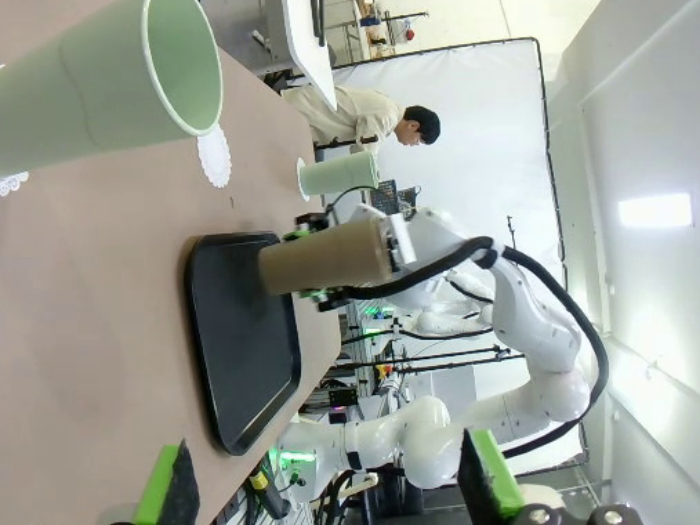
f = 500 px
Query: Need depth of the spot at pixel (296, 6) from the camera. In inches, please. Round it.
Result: About 53 inches from the camera.
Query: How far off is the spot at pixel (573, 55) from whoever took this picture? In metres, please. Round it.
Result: Maybe 3.75 metres.
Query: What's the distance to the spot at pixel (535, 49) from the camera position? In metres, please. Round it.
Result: It's roughly 3.36 metres from the lens.
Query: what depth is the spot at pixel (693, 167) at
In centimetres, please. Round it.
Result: Its depth is about 236 centimetres.
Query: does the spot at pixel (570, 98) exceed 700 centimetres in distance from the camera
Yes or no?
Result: no
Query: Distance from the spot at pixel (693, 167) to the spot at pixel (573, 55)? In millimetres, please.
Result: Roughly 1848 millimetres.
